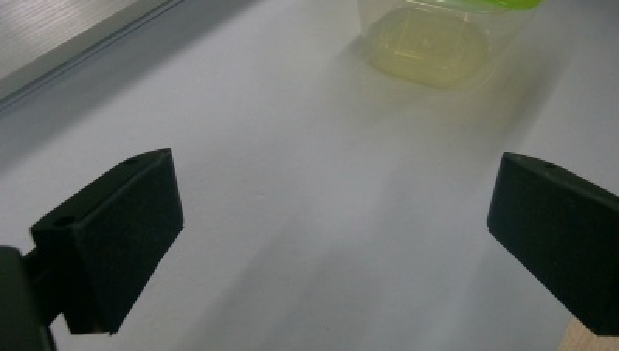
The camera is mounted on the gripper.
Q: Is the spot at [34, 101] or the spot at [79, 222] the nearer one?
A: the spot at [79, 222]
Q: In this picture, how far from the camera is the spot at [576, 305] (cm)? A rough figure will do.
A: 7 cm
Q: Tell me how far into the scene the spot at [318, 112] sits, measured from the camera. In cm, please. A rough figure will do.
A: 17 cm
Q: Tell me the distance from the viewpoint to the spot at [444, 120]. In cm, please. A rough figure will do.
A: 17 cm
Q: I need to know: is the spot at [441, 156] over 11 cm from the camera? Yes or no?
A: yes
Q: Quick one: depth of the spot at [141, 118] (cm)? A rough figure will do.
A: 18 cm
